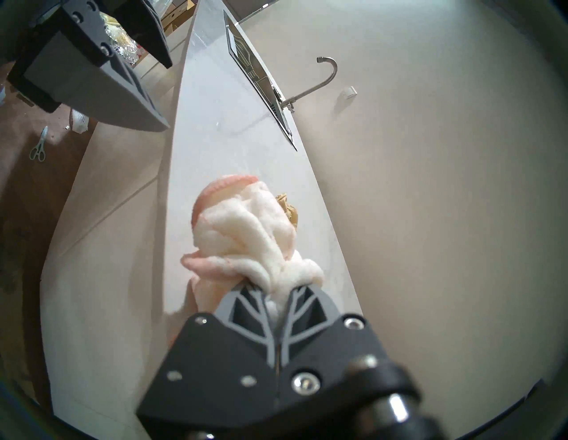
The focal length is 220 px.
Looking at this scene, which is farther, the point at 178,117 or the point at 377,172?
the point at 377,172

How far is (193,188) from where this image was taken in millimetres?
183

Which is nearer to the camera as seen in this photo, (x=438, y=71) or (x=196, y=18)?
(x=196, y=18)

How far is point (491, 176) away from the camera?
33.21 inches

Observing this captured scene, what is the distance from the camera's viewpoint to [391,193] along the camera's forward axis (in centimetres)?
104.2

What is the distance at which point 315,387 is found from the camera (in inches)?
1.98

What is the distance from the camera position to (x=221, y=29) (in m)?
0.549

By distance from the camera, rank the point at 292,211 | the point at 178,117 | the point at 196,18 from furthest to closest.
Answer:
the point at 196,18
the point at 292,211
the point at 178,117

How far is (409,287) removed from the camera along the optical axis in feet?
2.940

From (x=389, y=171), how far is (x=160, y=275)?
1.173 m

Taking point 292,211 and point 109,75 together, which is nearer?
point 109,75

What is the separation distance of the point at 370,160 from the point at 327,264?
80.5 centimetres

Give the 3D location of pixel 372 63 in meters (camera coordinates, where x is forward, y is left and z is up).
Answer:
(1.305, -0.616, 1.034)

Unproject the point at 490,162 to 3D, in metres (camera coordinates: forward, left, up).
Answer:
(0.856, -1.010, 0.266)

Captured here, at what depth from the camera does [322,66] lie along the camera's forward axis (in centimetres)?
148.5

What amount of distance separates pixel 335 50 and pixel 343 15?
49.4 centimetres

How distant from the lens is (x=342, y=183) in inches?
46.13

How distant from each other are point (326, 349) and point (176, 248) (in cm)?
11.8

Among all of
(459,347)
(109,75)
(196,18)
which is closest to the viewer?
(109,75)

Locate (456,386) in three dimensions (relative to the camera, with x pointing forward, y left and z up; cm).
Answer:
(68.3, -74.1, -71.1)

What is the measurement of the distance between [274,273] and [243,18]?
10.804ft

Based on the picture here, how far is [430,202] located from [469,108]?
0.604 m

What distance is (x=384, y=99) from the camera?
1.195m
